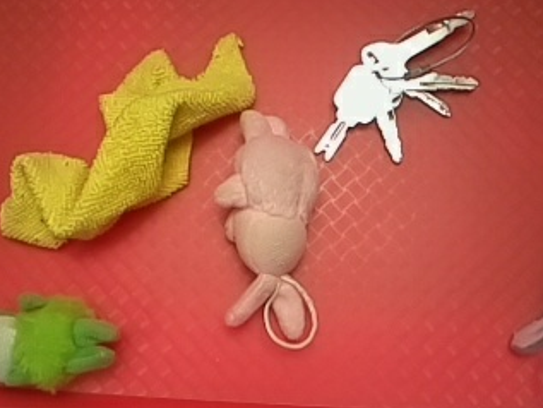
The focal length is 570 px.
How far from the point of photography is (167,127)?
279mm

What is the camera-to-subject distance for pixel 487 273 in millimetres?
290

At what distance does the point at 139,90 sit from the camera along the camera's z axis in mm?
300

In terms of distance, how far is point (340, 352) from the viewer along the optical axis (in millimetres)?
280

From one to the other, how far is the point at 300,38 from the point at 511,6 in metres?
0.12

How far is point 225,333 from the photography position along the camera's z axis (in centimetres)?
28.2

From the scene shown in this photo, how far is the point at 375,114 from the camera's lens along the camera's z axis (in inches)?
11.97

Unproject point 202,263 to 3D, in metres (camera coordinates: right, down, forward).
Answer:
(-0.035, 0.030, 0.290)

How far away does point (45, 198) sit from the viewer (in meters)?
0.28

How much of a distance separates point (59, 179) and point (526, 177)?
0.24m

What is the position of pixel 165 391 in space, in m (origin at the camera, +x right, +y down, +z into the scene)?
(-0.054, 0.094, 0.275)

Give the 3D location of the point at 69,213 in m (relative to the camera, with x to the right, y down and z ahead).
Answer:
(-0.099, 0.004, 0.275)

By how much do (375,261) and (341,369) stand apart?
5.8 cm

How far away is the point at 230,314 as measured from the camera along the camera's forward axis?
0.27 meters

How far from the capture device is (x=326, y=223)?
0.29 meters

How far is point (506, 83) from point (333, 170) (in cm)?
10.6

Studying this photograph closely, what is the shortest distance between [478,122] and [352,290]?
113mm

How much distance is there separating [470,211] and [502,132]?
0.05 m
